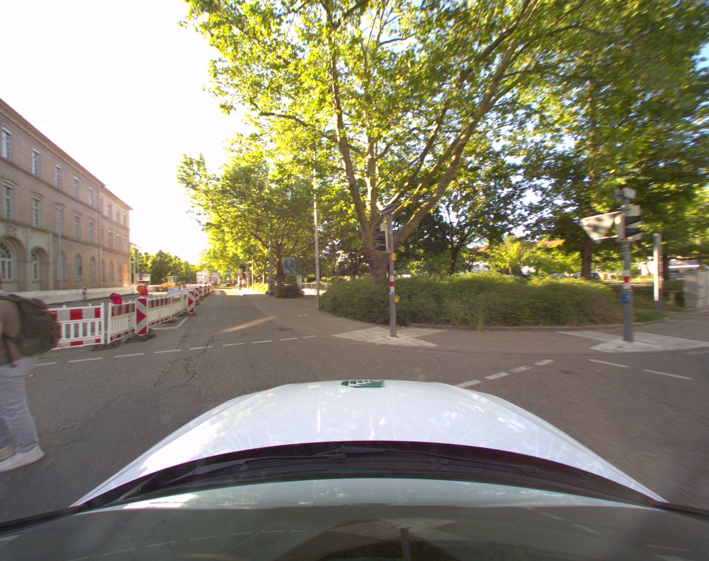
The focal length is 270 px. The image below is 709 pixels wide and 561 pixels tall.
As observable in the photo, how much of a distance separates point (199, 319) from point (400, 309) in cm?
879

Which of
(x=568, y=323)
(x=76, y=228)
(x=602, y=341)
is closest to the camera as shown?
(x=602, y=341)

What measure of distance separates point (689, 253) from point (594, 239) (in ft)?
69.8

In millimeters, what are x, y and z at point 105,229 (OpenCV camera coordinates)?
(-33235, -6324, 34662)

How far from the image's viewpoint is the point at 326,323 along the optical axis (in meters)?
9.73

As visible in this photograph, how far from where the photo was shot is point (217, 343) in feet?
22.9

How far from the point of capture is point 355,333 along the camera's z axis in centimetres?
791

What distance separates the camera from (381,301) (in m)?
9.08

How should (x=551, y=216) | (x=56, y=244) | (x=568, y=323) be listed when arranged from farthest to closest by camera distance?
(x=56, y=244)
(x=551, y=216)
(x=568, y=323)

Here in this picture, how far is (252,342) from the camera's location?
707 centimetres

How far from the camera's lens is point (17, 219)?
19.4m

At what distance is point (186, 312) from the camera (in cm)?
1313

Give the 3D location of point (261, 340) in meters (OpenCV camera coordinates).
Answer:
(-2.74, 1.68, 7.40)

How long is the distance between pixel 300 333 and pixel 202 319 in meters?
5.97

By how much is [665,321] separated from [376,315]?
8687 mm

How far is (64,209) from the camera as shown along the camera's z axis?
2522 cm

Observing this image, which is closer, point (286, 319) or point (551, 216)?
point (286, 319)

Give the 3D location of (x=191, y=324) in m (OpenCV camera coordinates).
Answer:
(-6.39, 1.72, 10.08)

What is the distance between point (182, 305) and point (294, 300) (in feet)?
28.0

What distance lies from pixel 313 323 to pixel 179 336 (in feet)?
13.6

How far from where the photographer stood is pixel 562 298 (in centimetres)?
762

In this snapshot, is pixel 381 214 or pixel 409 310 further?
pixel 409 310

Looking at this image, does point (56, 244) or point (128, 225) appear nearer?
point (56, 244)
